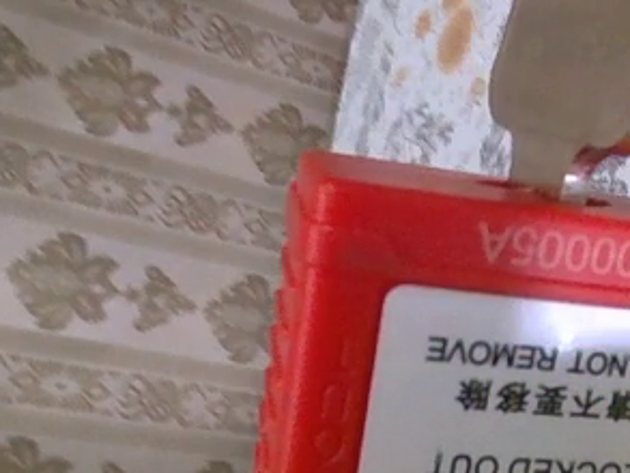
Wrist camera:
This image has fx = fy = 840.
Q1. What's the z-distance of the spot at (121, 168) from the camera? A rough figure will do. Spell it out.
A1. sixty-four centimetres

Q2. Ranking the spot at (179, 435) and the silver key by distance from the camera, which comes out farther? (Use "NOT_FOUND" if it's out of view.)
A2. the spot at (179, 435)

